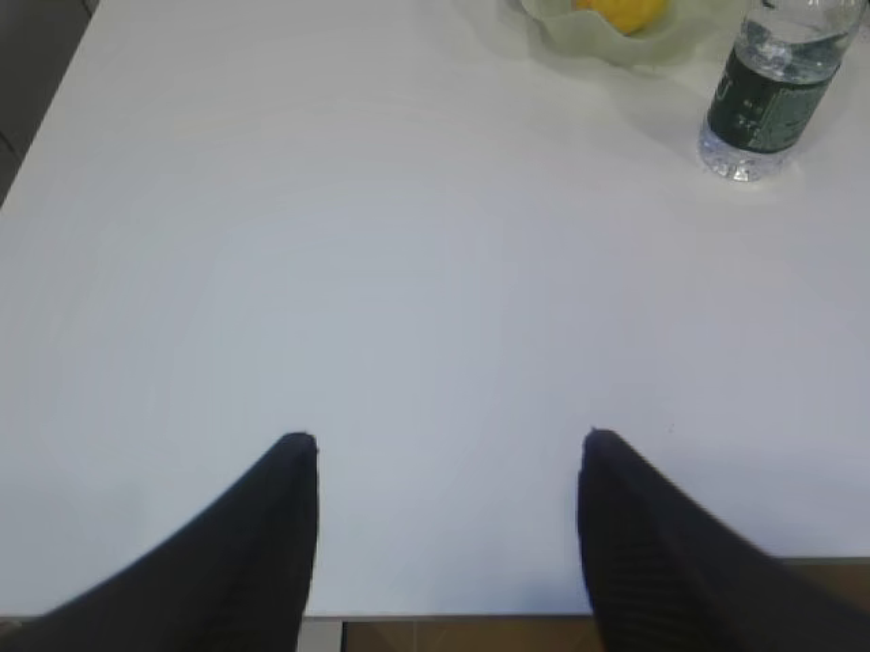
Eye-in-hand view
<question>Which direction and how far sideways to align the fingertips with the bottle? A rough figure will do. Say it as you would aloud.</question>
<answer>right by eighteen centimetres</answer>
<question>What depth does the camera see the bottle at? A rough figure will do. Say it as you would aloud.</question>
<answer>thirty-five centimetres</answer>
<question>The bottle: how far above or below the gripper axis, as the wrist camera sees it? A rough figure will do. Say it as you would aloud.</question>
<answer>up by seven centimetres</answer>
